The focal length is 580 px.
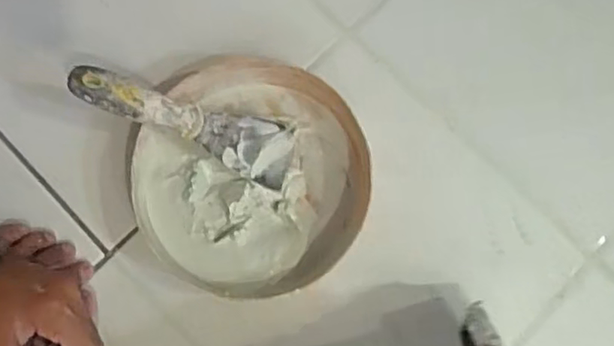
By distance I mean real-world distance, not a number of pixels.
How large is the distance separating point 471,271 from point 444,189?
0.253 feet

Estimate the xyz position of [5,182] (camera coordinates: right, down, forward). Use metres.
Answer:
(-0.273, 0.008, 0.522)

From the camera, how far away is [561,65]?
538 mm

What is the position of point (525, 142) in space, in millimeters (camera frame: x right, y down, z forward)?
(202, -28, 531)

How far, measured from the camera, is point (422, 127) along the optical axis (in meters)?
0.542

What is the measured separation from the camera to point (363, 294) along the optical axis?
500 millimetres

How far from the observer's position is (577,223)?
1.668 ft

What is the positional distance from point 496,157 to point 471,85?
72 mm

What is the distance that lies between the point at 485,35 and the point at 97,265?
1.360 feet

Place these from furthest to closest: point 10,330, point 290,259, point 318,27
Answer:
point 318,27, point 290,259, point 10,330

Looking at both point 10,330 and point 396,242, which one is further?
point 396,242

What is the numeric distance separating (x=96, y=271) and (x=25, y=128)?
0.149 meters

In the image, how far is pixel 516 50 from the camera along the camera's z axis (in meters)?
0.546

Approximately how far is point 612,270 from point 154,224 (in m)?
0.392

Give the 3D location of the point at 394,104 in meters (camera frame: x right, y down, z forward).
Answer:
(0.083, -0.064, 0.546)

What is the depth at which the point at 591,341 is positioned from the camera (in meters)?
0.491

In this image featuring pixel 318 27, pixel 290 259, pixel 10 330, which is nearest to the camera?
pixel 10 330

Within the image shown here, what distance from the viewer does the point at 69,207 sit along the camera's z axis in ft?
1.697

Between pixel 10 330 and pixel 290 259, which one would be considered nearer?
pixel 10 330

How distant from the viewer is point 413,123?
54.3cm

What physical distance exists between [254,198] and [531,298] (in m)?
0.253

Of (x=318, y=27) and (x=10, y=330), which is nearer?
(x=10, y=330)

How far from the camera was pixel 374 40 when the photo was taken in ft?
1.811
